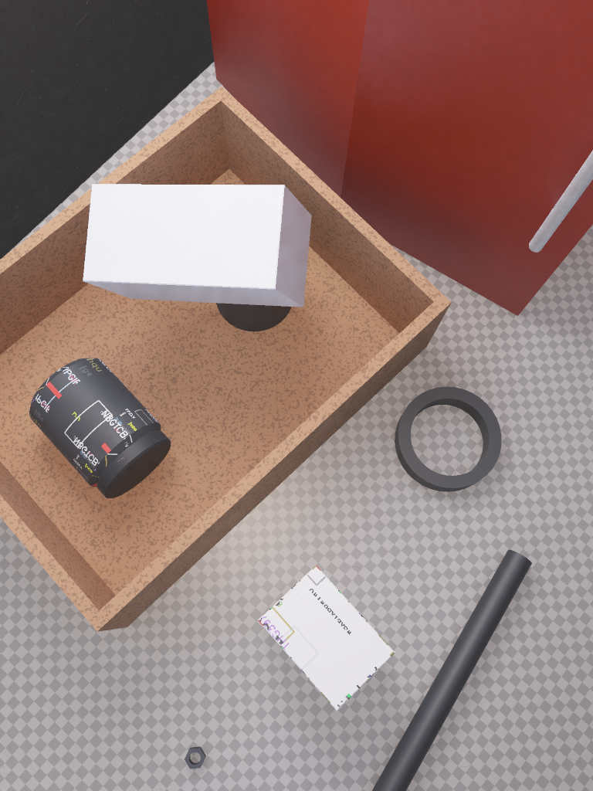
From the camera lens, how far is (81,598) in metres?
0.598

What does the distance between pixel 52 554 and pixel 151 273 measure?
237 mm

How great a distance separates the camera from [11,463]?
742mm

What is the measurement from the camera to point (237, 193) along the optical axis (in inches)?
23.20

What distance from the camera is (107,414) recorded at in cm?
67.3

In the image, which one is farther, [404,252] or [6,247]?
[6,247]

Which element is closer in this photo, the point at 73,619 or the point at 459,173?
the point at 459,173

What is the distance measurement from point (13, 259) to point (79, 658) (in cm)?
36.5

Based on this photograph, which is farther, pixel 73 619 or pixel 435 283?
pixel 435 283

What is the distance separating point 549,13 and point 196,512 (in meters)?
0.503

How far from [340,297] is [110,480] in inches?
11.84

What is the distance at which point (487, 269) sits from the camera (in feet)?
2.452

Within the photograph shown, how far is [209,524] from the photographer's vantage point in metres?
0.614

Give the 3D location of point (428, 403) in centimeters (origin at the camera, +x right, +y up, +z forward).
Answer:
(12.9, -0.8, 74.6)

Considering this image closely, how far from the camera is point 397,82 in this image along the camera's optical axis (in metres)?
0.585

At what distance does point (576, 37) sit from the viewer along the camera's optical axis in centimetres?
46.1

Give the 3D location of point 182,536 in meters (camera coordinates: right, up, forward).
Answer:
(-0.091, -0.113, 0.612)
